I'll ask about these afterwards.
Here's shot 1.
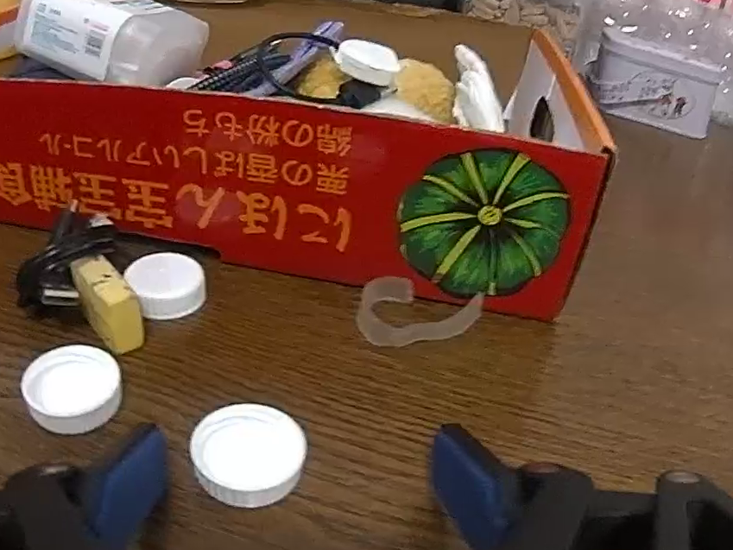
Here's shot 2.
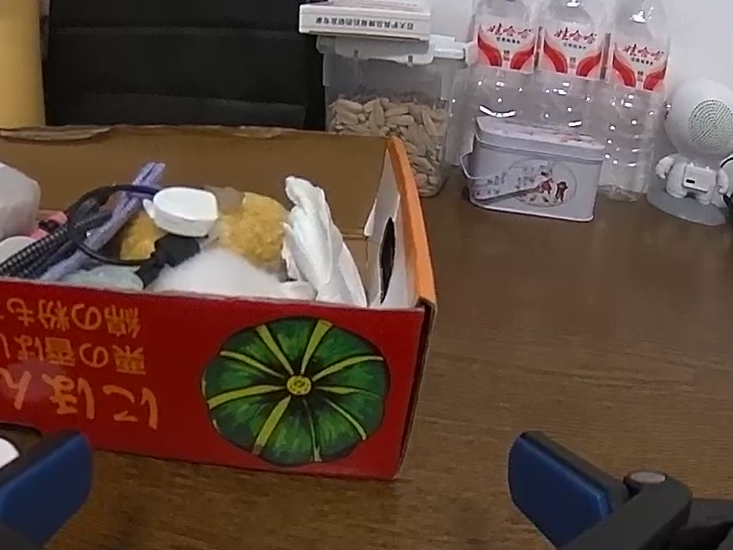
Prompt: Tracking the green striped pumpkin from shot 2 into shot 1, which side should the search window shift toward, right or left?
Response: right

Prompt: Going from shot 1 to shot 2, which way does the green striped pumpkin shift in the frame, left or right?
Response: left

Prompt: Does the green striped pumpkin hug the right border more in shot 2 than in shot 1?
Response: no

